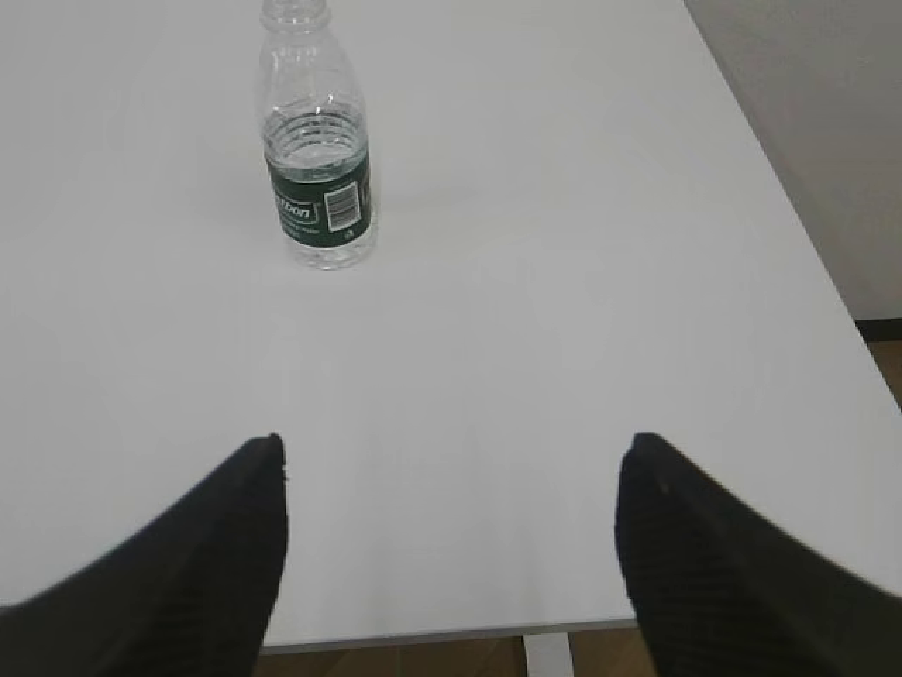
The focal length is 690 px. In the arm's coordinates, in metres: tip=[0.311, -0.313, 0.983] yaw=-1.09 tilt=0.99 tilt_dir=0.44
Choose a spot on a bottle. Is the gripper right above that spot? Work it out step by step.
Bottle: pixel (319, 148)
Going straight down, the gripper lands at: (409, 644)
Error right in the image ≈ -0.054 m
Error up in the image ≈ 0.237 m
Image right, in the arm's axes = (cos(yaw), sin(yaw)) = (cos(-1.09), sin(-1.09)) = (0.462, -0.887)
Image up, in the arm's axes = (-sin(yaw), cos(yaw)) = (0.887, 0.462)
Move = error right * image right + error up * image up = -0.054 * (0.462, -0.887) + 0.237 * (0.887, 0.462) = (0.185, 0.157) m
Goal = tip + move = (0.311, -0.313) + (0.185, 0.157) = (0.496, -0.156) m
Distance to move = sqrt(0.185^2 + 0.157^2) = 0.243 m
Lined up (within 0.02 m)? 0.243 >= 0.02, so no
